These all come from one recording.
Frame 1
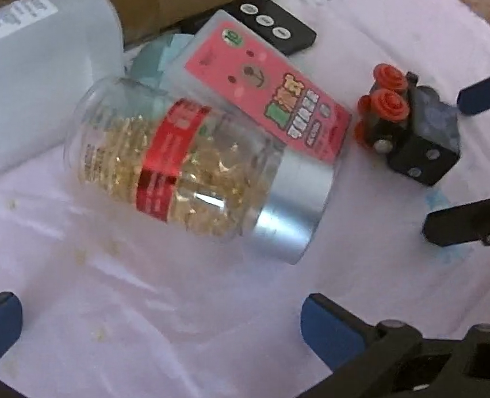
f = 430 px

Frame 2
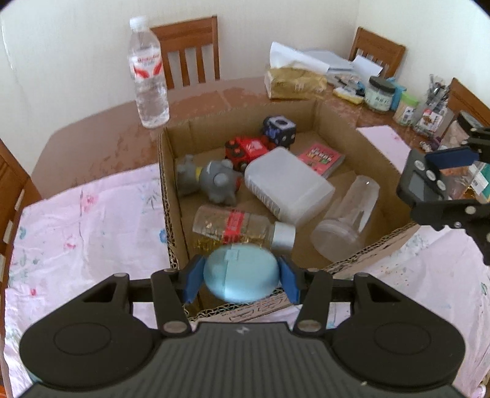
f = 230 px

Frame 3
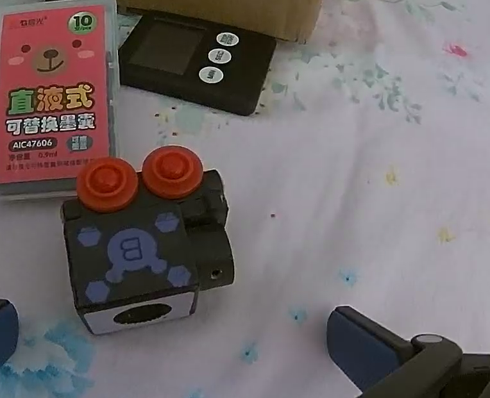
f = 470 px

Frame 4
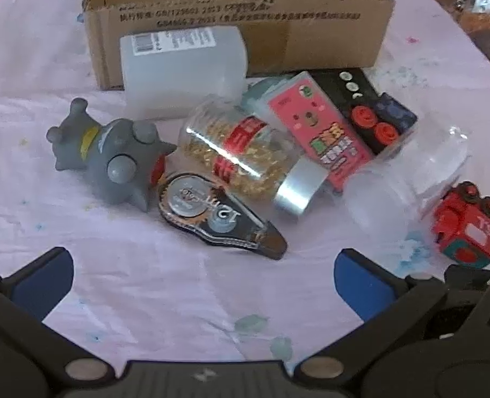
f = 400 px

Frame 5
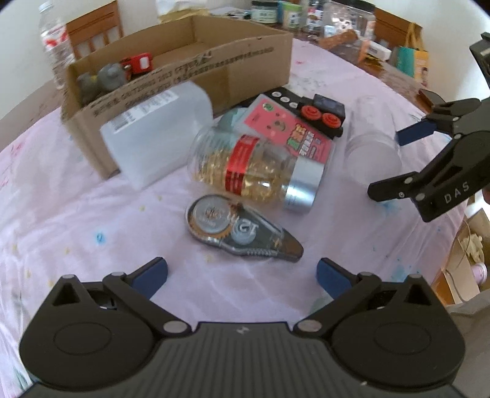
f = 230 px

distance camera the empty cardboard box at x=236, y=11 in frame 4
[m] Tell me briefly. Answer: About 0.267 metres.
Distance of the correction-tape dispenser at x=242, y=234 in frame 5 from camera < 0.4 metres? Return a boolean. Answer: true
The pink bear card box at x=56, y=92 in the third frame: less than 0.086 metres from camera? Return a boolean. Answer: false
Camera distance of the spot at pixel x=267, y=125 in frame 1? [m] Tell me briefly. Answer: Its depth is about 0.177 metres.
